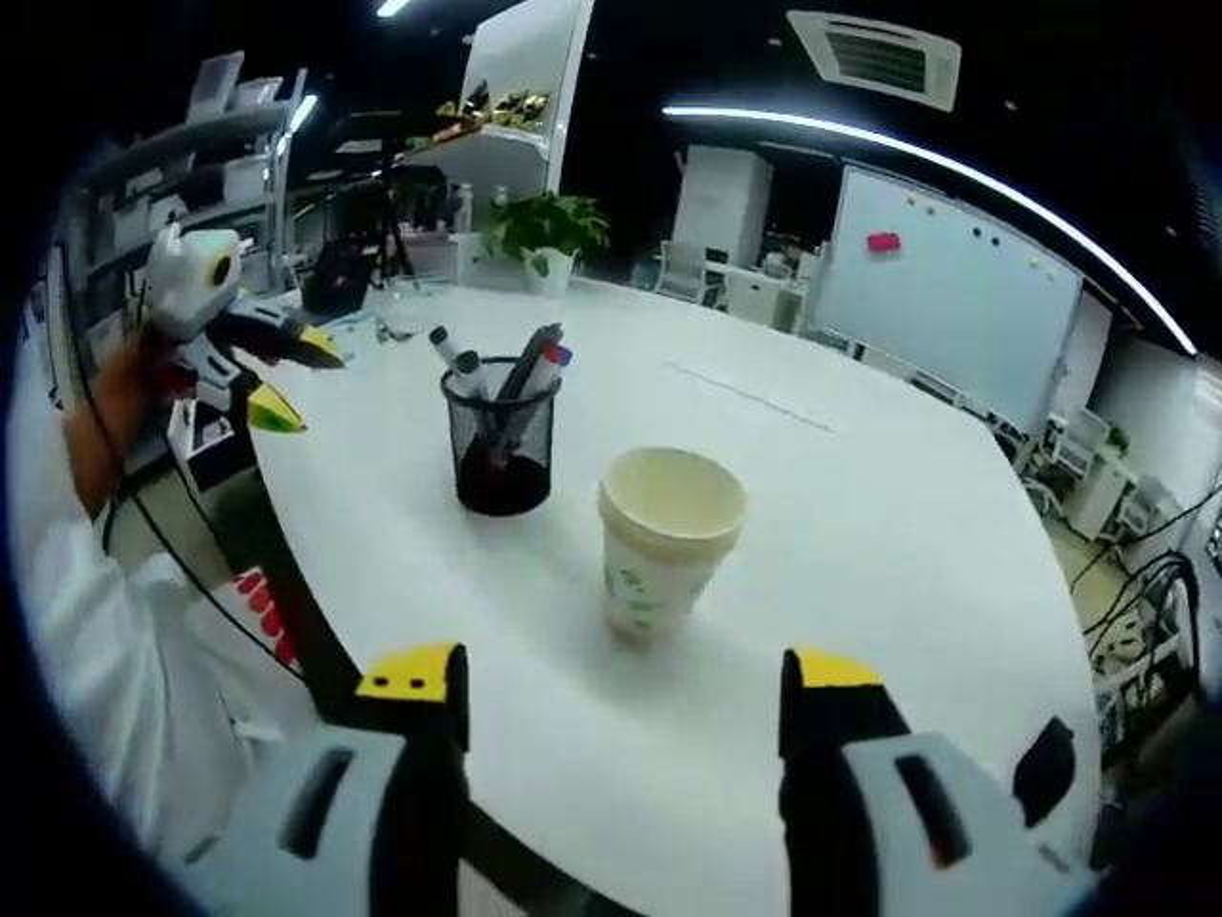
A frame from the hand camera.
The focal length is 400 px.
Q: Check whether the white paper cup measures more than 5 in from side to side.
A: no
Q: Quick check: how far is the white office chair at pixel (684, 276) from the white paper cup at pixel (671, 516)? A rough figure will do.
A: 141 in
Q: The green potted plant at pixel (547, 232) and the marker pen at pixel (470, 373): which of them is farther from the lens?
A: the green potted plant
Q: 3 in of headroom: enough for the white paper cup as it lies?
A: no
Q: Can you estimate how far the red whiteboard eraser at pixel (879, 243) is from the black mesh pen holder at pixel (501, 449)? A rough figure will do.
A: 52 in
